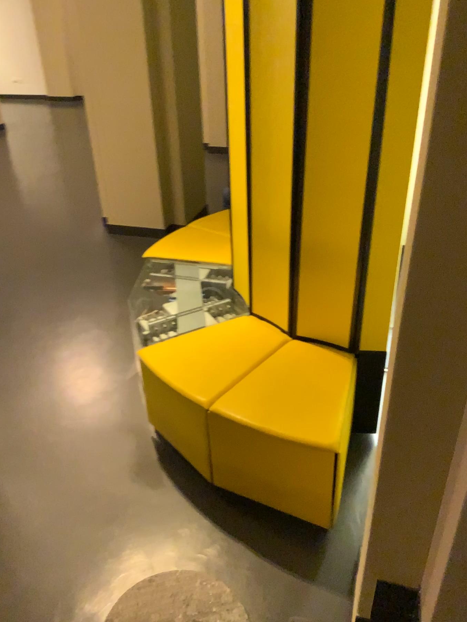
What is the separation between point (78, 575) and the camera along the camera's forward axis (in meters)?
2.04

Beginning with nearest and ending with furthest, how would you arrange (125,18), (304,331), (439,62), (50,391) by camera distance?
(439,62), (304,331), (50,391), (125,18)

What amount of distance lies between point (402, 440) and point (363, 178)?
1.21m

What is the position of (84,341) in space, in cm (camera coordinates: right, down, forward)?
(-92, 19, 339)

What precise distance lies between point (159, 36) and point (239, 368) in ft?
9.75

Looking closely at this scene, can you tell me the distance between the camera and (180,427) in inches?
91.3

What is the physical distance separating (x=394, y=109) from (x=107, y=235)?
3.44 metres

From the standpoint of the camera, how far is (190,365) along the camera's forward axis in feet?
7.63

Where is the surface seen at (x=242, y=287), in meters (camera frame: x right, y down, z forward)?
(0.04, -0.11, 2.72)

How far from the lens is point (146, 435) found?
268cm

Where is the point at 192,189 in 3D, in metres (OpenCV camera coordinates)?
(-0.36, -1.09, 4.94)

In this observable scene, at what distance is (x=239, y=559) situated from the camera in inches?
82.5

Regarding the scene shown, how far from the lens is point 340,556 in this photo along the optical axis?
2.08 meters

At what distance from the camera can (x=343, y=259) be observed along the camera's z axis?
7.23 ft

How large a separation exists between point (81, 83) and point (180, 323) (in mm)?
2509

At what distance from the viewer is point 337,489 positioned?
236 cm

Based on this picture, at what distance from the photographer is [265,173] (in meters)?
2.24

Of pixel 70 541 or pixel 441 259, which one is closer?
pixel 441 259

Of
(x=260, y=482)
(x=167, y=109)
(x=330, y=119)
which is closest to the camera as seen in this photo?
(x=330, y=119)

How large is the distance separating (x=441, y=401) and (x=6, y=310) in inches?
132

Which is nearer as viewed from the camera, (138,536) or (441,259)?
(441,259)

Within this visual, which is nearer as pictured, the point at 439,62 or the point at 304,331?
the point at 439,62

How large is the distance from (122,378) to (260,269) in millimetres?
1091
